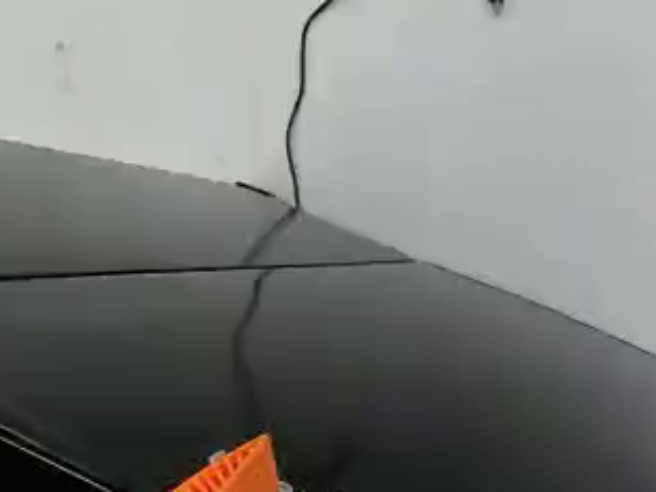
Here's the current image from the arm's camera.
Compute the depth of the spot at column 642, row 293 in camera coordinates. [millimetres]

The range from the camera to the spot at column 642, row 293 is 739 mm.

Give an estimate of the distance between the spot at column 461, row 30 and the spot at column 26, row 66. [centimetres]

The straight-line distance between the spot at column 461, row 30 and the spot at column 26, row 66 is 102.2 cm.

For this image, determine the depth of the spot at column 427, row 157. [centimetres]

The spot at column 427, row 157 appears at a camera distance of 94.5 cm.

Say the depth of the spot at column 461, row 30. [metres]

The depth of the spot at column 461, row 30 is 0.922 m.

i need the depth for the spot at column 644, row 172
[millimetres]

The spot at column 644, row 172 sits 755 mm from the camera.

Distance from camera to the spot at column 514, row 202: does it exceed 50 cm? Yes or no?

yes

